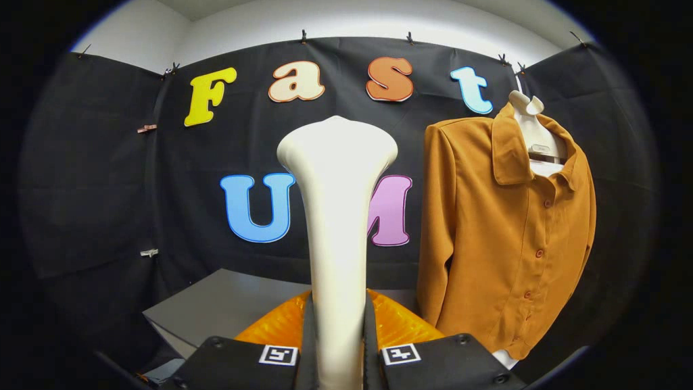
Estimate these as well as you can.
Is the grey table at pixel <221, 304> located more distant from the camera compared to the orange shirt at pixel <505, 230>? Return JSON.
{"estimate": true}
